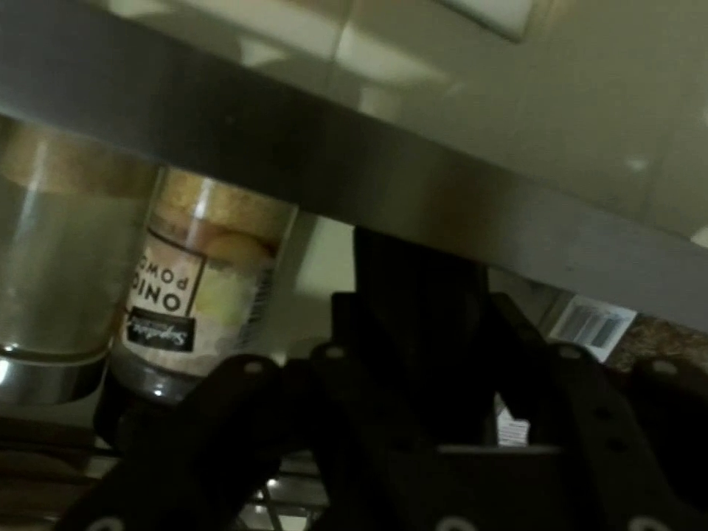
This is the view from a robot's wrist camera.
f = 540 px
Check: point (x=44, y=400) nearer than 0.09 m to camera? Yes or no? no
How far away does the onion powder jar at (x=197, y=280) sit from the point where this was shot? 0.151 m
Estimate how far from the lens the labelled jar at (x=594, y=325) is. 0.191 m
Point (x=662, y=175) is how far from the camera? 0.274 m
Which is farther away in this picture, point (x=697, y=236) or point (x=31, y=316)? point (x=697, y=236)
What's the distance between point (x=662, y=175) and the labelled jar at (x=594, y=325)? 0.126 m
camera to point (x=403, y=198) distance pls 0.130 m
